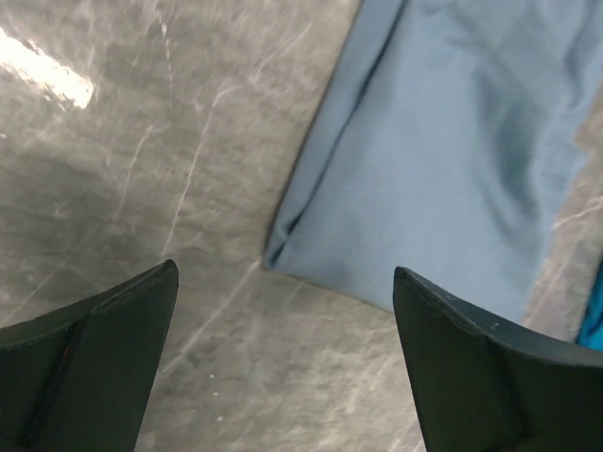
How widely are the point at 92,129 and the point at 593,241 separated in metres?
0.537

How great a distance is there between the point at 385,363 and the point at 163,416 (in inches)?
5.96

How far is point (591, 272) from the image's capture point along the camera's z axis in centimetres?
46.4

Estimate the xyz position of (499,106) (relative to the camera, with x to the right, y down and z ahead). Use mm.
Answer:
(125, -76, 236)

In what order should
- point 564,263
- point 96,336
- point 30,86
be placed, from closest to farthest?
1. point 96,336
2. point 30,86
3. point 564,263

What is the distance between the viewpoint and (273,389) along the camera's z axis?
0.680ft

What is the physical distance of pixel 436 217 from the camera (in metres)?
0.241

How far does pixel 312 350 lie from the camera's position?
21.8cm

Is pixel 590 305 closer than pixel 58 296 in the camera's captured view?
No

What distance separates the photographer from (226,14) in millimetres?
157

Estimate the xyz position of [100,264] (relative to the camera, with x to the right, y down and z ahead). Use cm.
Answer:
(-7.9, 1.5, 14.6)

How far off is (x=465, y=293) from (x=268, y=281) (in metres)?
0.156

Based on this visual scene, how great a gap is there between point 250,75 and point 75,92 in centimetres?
7.1

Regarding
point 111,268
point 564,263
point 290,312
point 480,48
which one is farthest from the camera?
point 564,263

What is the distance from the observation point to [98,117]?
13.7 centimetres

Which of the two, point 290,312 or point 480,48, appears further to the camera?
point 480,48

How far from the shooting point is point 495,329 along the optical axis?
0.085 m

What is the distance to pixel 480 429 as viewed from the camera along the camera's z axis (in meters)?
0.077

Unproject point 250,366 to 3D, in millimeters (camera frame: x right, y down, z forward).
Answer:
(-27, 74, 195)

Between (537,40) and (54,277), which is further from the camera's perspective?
(537,40)

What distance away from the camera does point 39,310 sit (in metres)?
0.136

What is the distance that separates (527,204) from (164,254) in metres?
0.247

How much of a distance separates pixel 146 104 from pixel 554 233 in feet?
1.322
